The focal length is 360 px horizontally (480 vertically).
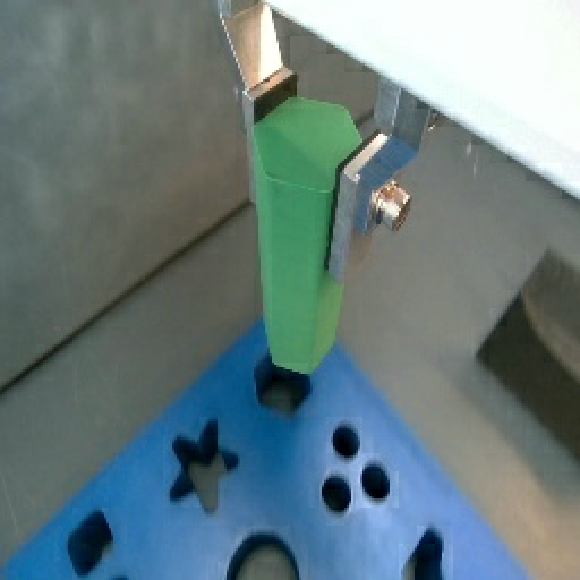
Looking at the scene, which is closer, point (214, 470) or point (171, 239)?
point (214, 470)

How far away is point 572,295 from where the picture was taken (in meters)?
0.328

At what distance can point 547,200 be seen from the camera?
415 mm

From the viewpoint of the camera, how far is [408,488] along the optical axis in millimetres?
225

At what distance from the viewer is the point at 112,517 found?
0.711ft

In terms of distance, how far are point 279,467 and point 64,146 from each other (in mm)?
274

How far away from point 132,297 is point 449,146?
0.409 m

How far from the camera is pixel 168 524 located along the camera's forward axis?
21.5 centimetres

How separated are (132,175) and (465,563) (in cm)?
35.0

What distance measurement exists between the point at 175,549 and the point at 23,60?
1.008ft

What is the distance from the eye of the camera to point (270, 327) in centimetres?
17.7

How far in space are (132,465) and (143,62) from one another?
27.2 cm

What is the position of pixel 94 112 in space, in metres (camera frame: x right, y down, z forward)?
(-0.171, -0.122, 0.317)

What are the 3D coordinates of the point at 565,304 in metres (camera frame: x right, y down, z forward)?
(0.266, 0.009, 0.332)

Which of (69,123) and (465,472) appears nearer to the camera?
(465,472)

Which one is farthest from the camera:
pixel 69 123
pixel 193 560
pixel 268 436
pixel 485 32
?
pixel 69 123

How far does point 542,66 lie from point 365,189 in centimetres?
5.4

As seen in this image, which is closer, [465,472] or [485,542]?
[485,542]

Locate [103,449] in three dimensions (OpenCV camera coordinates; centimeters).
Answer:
(-14.5, 9.5, 28.4)

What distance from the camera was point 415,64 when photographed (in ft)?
0.238

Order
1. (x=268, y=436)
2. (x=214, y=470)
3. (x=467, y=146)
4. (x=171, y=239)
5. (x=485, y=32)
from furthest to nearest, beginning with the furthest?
(x=467, y=146) → (x=171, y=239) → (x=214, y=470) → (x=268, y=436) → (x=485, y=32)

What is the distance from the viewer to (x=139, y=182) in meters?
0.342

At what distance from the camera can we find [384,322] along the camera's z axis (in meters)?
0.338
